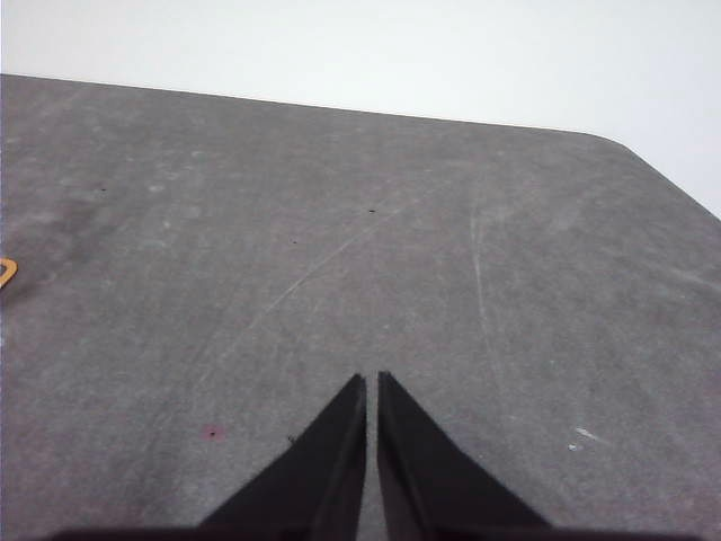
<question>Is the point at (x=149, y=467) nearer to the camera than the point at (x=384, y=308), or the other way round? Tell me briefly.</question>
<answer>The point at (x=149, y=467) is nearer.</answer>
<question>Am I right that the point at (x=247, y=182) is closer to the camera than the point at (x=584, y=186), or not?</question>
<answer>yes</answer>
<question>Is the point at (x=417, y=416) farther from the camera than the point at (x=421, y=34), or is it the other way around? Tell me briefly.</question>
<answer>The point at (x=421, y=34), it's more distant.</answer>
<question>Judging from the image, how far is the point at (x=149, y=467) from the point at (x=247, y=182)? A rough figure will do. Tell me briefly.</question>
<answer>They're about 30 centimeters apart.</answer>
<question>How far is the point at (x=179, y=182) from me, looking through this camera? A rough figure will do. Tell me briefly.</question>
<answer>It's about 45 centimeters away.</answer>
<question>distance from the point at (x=417, y=416) to the point at (x=179, y=182)? A rough figure will do. Tell me briefly.</question>
<answer>It's about 41 centimeters.</answer>
<question>Distance between the point at (x=421, y=34) and the point at (x=584, y=186) please
A rough figure will do. Tell me briefly.</question>
<answer>The distance is about 28 centimeters.</answer>
